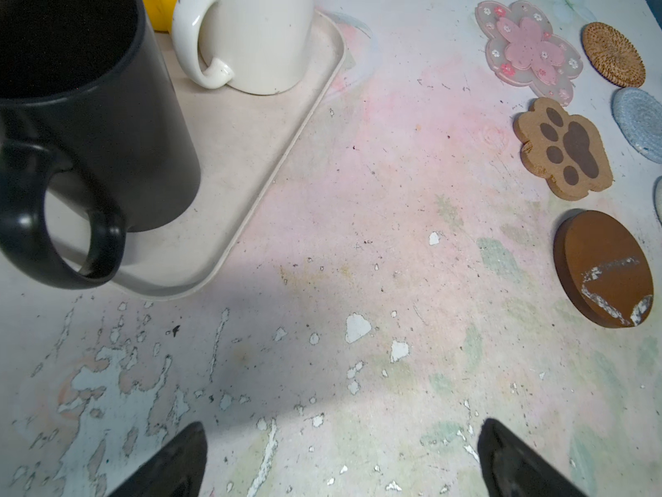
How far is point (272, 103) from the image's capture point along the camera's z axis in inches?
9.20

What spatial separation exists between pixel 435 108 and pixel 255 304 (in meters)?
0.243

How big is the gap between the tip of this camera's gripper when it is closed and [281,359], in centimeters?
9.6

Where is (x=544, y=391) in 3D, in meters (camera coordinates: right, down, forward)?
(0.175, 0.109, 0.214)

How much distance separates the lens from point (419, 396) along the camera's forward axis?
19.1 cm

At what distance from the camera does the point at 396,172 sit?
0.800ft

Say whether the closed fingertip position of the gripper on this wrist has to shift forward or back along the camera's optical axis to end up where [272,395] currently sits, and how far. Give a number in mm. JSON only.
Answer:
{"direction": "forward", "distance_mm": 81}

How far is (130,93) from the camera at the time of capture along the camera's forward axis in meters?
0.113

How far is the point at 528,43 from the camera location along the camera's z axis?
1.137 feet

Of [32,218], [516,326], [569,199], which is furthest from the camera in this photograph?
[569,199]

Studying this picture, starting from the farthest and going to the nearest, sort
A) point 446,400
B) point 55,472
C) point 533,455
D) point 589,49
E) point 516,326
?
point 589,49
point 516,326
point 446,400
point 55,472
point 533,455

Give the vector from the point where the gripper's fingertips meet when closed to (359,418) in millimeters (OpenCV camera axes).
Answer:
(15, 50, 87)

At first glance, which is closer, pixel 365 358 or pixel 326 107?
pixel 365 358

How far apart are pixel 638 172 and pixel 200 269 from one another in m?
0.492

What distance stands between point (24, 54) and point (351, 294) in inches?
8.16

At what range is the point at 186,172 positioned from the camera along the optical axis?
174 mm

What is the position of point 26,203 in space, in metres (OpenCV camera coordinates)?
(-0.106, -0.015, 0.103)

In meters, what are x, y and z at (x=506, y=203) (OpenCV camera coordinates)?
(0.170, -0.040, 0.264)

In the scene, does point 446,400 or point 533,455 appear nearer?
point 533,455

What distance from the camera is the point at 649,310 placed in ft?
0.826

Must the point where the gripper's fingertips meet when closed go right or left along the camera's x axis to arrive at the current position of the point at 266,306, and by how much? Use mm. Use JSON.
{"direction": "left", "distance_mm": 48}

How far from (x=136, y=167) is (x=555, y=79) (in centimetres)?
44.5

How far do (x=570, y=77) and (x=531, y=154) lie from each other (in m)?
0.158

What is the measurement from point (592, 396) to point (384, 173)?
25.3 cm

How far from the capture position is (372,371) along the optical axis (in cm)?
19.0

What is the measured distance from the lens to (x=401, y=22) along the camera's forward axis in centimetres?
30.3

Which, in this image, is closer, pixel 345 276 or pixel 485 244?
pixel 345 276
